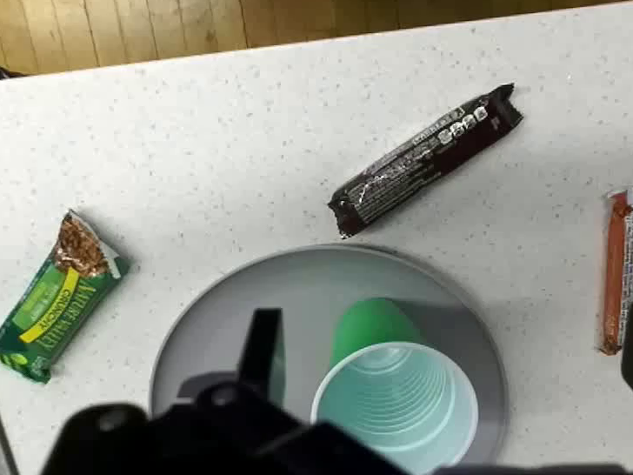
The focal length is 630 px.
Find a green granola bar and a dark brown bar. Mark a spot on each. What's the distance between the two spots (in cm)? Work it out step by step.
Green granola bar: pixel (56, 301), depth ~ 43.2 cm
Dark brown bar: pixel (425, 162), depth ~ 40.0 cm
Difference in the image plane ~ 26.3 cm
Depth difference = 43.2 - 40.0 = 3.2 cm
Straight-line distance = sqrt(difference in the image plane**2 + depth difference**2) = sqrt(26.3**2 + 3.2**2) = 26.5 cm
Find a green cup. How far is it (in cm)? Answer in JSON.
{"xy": [373, 331], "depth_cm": 39.0}
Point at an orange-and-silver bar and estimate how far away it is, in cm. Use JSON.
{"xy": [616, 276], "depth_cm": 43.5}
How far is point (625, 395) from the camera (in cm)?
48.6
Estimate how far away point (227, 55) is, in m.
0.403
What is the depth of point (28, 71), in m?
1.243
